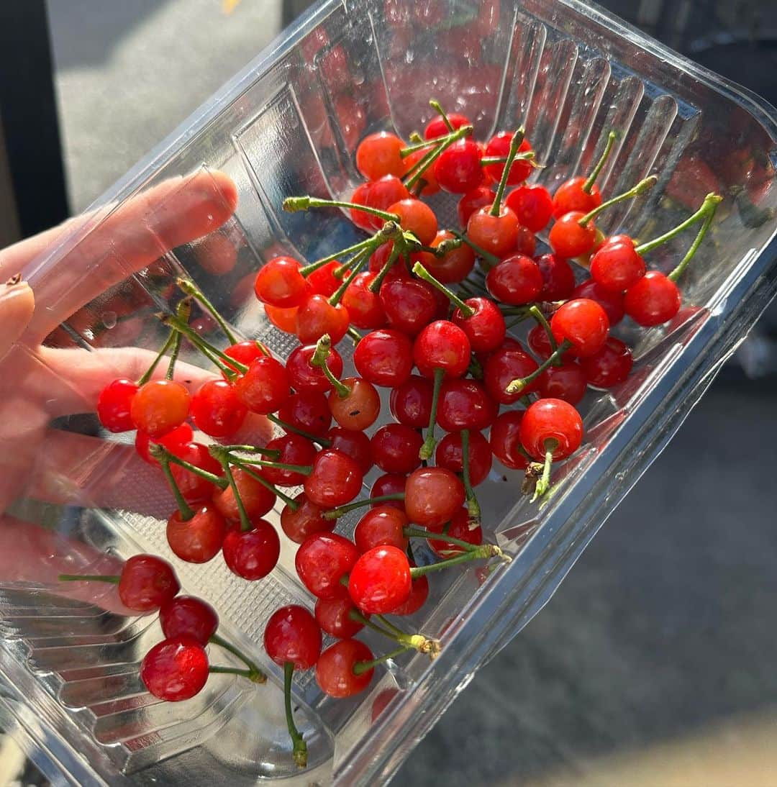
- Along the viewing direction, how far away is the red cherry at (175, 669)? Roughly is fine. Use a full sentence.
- The red cherry at (175, 669) has a depth from the camera of 35 centimetres.
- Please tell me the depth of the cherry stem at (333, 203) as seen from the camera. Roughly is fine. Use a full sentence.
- Seen from the camera, the cherry stem at (333, 203) lies at a depth of 37 centimetres.
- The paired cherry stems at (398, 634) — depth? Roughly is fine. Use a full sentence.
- In camera coordinates, the paired cherry stems at (398, 634) have a depth of 34 centimetres.
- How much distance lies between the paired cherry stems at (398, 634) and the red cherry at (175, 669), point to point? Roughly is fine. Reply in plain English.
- Straight-line distance, the paired cherry stems at (398, 634) to the red cherry at (175, 669): 6 centimetres.
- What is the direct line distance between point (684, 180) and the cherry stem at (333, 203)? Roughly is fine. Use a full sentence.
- The actual distance between point (684, 180) and the cherry stem at (333, 203) is close to 12 centimetres.
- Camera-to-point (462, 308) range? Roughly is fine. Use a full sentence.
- Seen from the camera, point (462, 308) lies at a depth of 36 centimetres.
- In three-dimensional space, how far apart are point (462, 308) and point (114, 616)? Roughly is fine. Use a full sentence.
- Point (462, 308) and point (114, 616) sit about 14 centimetres from each other.
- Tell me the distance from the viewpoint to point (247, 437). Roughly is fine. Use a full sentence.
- Along the camera's viewing axis, point (247, 437) is 40 centimetres out.
